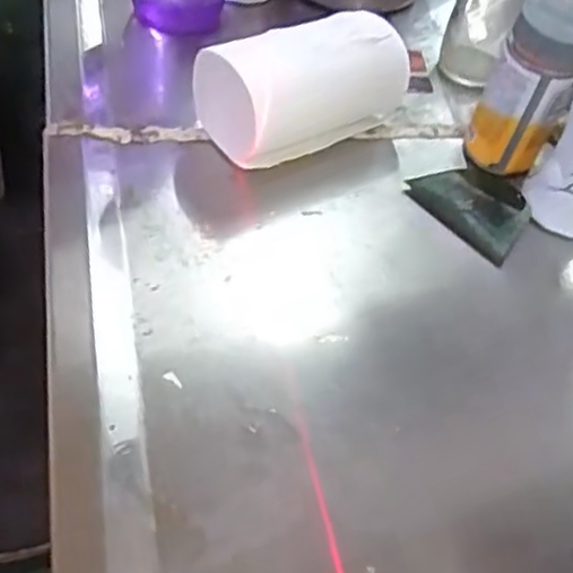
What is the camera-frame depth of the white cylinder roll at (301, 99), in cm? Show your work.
Edge pixels: (196, 118), (409, 57)
True size across the line of sight ≈ 14.8 cm
Size in pixels = √((409 − 196)² + (118 − 57)²) = 222 px
Focal length ≈ 760 px
Depth = focal length × true size / size in pixels = 760 × 14.8 / 222 = 50.7 cm
